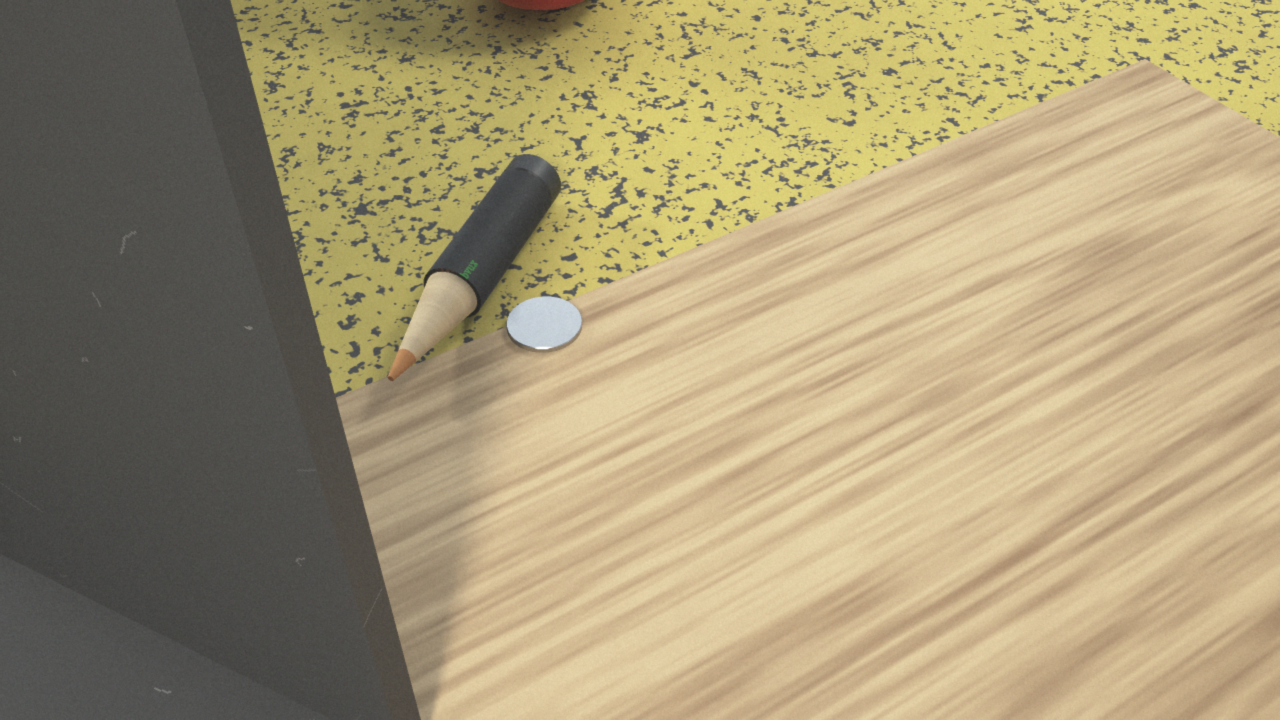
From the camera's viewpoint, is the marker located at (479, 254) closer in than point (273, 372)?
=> No.
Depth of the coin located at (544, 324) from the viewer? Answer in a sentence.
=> The camera sees the coin located at (544, 324) at a depth of 35 cm.
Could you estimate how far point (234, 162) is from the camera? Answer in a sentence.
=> The picture puts point (234, 162) at a depth of 15 cm.
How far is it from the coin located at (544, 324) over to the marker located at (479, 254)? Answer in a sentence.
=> The 3D distance between the coin located at (544, 324) and the marker located at (479, 254) comes to 3 cm.
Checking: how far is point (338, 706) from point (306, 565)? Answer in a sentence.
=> Point (338, 706) and point (306, 565) are 5 cm apart.
